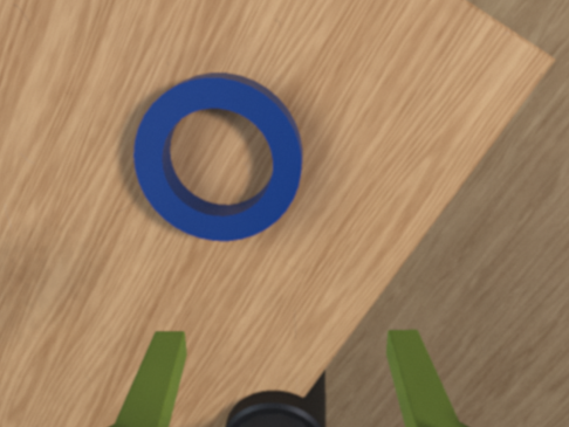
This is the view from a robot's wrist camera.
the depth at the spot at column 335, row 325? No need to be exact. approximately 469 mm
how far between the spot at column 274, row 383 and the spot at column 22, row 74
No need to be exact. approximately 308 mm
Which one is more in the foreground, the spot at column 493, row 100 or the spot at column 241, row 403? the spot at column 493, row 100
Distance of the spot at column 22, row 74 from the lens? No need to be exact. approximately 410 mm
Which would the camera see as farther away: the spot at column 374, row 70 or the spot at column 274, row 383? the spot at column 274, row 383
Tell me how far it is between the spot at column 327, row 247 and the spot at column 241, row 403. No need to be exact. approximately 162 mm
